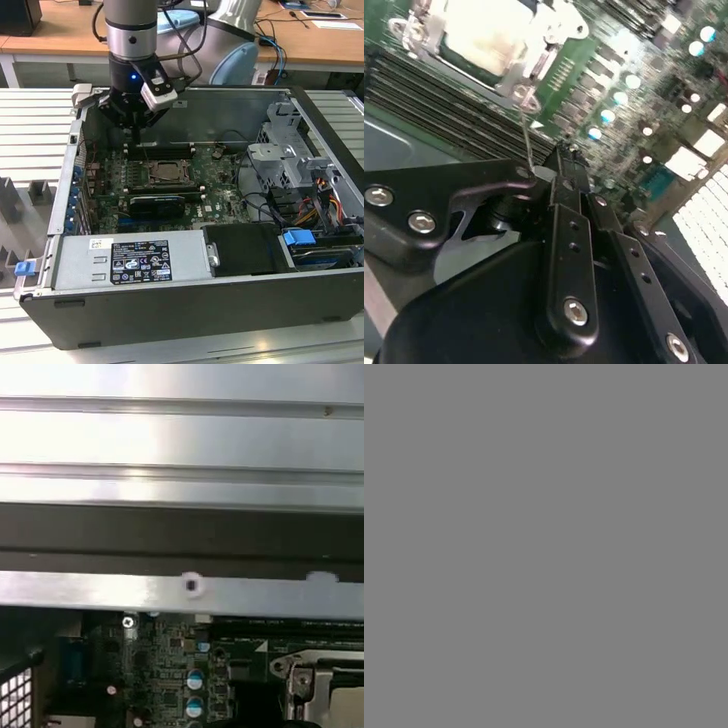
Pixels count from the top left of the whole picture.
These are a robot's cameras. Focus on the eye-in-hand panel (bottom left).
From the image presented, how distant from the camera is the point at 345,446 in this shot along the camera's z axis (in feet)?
0.775

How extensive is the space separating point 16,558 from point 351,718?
7.68 inches

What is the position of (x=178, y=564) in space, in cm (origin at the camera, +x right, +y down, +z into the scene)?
(0.0, 0.3, 7.3)

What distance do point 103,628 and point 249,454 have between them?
0.130m

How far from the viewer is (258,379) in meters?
0.241

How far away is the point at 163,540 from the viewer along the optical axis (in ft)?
0.241

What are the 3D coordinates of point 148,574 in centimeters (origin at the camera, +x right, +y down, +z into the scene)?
(-0.6, 0.5, 7.4)

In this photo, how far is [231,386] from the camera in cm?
24.3

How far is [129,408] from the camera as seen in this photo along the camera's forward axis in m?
0.250

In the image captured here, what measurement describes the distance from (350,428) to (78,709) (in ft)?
0.707

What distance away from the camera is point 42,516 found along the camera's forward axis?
0.250 ft

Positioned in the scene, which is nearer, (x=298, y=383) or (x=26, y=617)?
(x=26, y=617)

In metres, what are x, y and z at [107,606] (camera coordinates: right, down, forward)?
(-0.013, 0.011, 0.076)

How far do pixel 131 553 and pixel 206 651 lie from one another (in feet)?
0.523

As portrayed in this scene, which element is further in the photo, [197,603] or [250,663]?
[250,663]

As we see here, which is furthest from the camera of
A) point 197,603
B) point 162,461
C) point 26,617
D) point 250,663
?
point 162,461

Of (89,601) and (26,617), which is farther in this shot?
(26,617)

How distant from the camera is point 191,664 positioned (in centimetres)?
22.3

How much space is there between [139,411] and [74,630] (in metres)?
0.132

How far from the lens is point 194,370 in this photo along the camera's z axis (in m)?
0.245

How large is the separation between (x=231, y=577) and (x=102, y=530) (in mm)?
24

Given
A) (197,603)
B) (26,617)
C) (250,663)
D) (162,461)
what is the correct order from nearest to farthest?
(197,603) < (26,617) < (250,663) < (162,461)

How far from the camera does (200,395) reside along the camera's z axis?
0.803 ft
